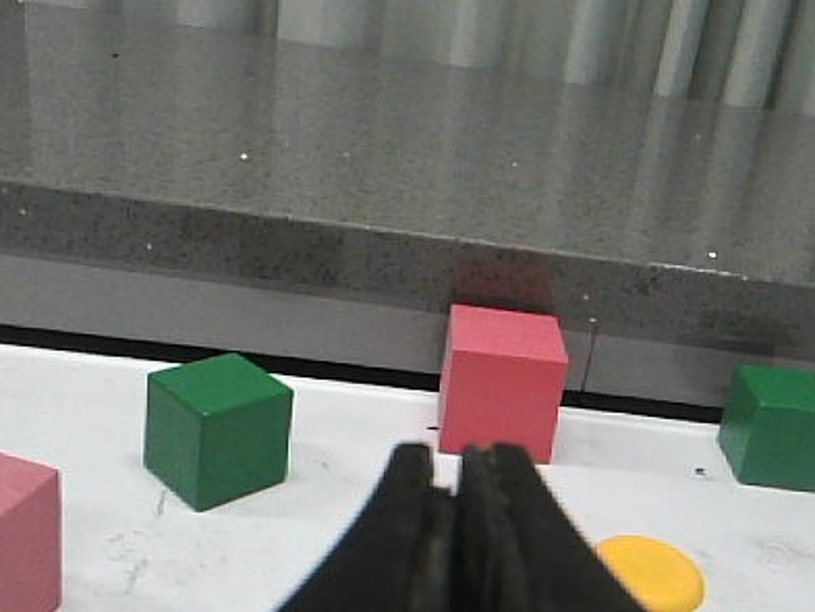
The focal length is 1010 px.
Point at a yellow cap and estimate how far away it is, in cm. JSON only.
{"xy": [656, 571], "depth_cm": 33.3}
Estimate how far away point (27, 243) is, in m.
0.562
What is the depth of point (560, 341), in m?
0.536
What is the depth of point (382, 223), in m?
0.568
